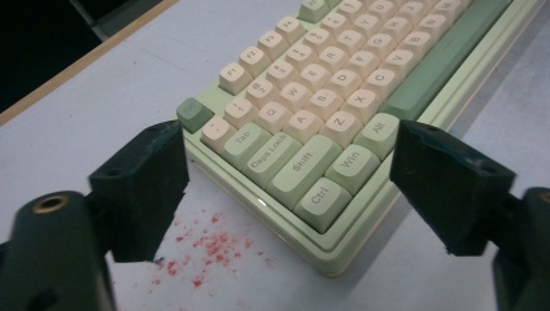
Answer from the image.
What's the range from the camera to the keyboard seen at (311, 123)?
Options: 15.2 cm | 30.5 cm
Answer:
15.2 cm
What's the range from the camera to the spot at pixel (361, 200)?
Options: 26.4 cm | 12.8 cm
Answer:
12.8 cm
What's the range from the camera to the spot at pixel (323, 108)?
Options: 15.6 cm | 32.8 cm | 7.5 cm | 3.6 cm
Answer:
15.6 cm
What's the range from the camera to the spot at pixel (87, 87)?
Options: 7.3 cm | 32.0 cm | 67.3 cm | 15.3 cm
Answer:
32.0 cm
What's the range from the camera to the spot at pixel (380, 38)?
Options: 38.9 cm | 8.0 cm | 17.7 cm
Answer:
17.7 cm
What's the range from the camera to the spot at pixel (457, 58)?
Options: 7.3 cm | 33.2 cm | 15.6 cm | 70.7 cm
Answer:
15.6 cm
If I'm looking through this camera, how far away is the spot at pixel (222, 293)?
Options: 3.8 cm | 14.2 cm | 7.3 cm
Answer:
14.2 cm
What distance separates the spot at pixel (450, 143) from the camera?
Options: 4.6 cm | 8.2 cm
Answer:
8.2 cm
